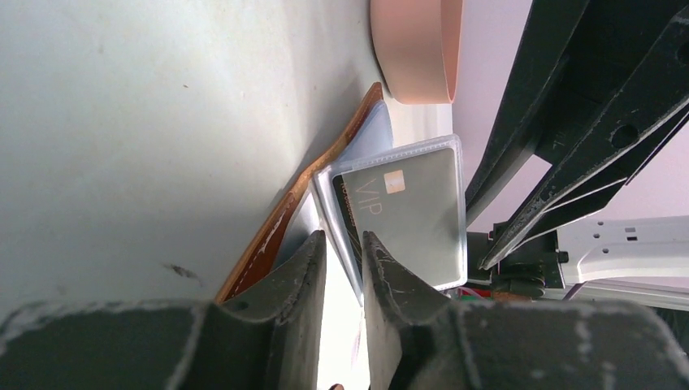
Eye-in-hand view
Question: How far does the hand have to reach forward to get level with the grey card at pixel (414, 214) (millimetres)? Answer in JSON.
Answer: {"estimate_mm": 15}

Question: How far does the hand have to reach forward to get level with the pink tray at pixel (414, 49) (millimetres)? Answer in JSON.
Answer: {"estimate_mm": 114}

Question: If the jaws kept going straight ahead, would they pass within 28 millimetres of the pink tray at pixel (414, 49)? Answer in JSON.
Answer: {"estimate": false}

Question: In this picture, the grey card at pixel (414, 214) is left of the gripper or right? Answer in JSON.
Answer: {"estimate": "right"}

